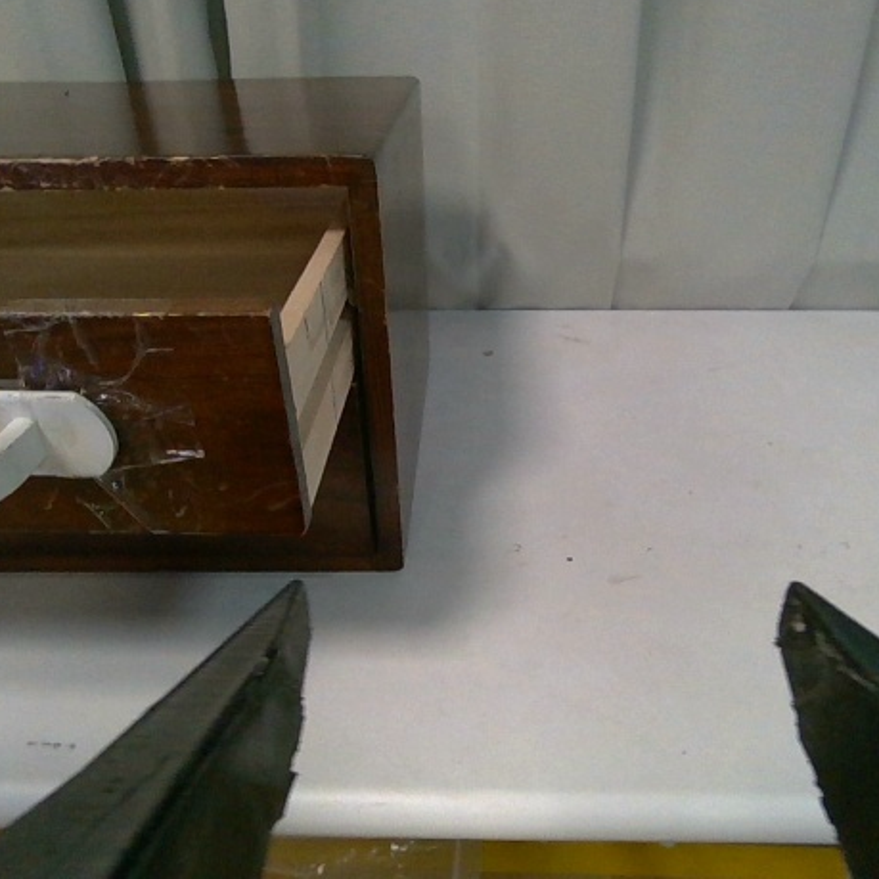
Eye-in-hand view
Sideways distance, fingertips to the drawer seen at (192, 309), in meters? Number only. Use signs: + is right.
-0.082

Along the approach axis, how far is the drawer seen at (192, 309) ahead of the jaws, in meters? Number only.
0.117

